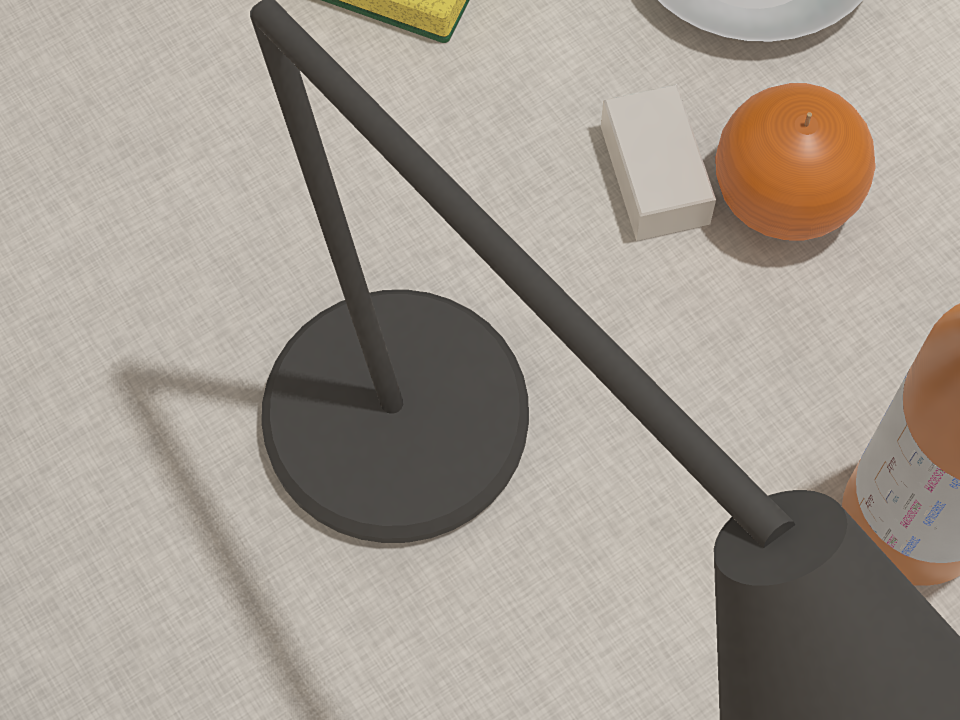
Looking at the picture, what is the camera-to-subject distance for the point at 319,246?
0.978 metres

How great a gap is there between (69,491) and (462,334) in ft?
0.724

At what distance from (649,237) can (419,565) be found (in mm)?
224

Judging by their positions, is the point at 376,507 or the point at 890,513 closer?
the point at 890,513

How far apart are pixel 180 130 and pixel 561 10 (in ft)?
0.762

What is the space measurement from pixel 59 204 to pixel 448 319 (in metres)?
0.233

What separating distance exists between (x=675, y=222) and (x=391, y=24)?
209 millimetres

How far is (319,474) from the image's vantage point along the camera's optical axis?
906mm

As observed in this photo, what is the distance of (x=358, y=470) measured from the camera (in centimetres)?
90.6

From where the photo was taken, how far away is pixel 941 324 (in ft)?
2.444

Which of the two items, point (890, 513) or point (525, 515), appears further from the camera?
point (525, 515)

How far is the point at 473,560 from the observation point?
906 millimetres

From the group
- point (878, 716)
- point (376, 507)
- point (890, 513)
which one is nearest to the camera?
point (878, 716)

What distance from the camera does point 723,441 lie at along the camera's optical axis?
93.0cm

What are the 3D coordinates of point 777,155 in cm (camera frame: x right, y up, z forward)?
(15.3, 10.5, 91.4)

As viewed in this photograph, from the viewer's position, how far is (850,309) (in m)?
0.959

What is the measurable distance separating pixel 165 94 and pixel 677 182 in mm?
299

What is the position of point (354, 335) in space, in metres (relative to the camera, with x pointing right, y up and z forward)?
(-0.066, 0.013, 0.936)

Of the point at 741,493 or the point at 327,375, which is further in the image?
the point at 327,375

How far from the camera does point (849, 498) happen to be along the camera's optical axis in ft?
2.936

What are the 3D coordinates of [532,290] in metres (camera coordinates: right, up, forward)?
(0.017, 0.022, 0.573)

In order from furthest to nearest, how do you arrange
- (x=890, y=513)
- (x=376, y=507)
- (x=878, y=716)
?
1. (x=376, y=507)
2. (x=890, y=513)
3. (x=878, y=716)

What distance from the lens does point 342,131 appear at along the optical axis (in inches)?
39.62
